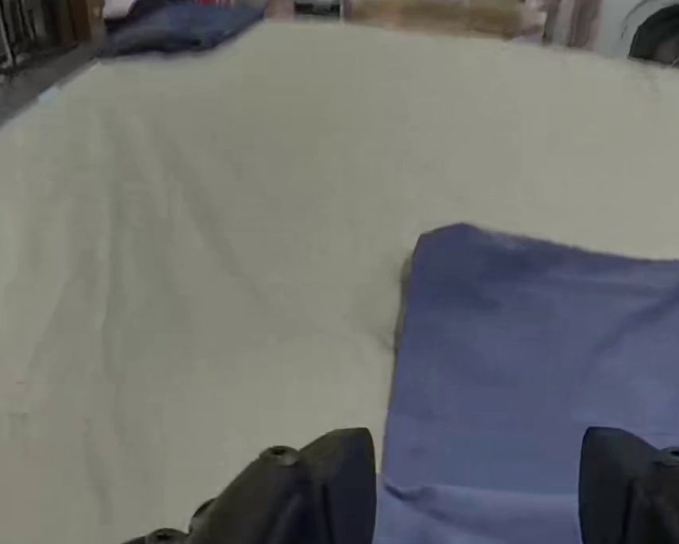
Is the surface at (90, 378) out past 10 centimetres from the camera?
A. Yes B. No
A. Yes
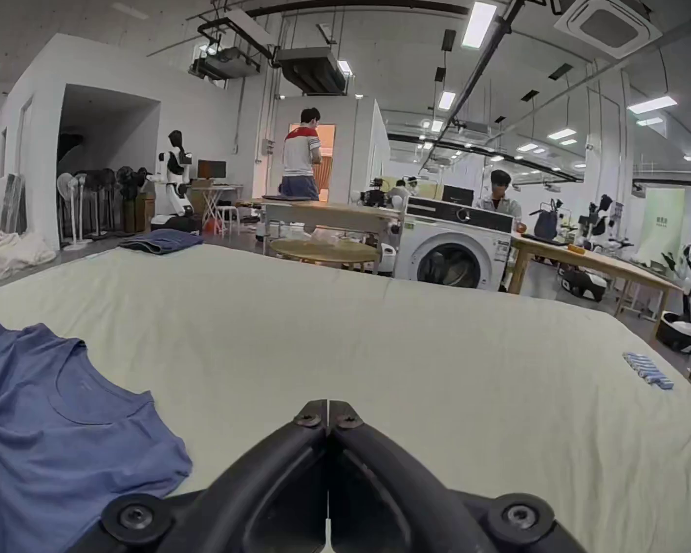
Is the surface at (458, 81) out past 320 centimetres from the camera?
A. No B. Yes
B. Yes
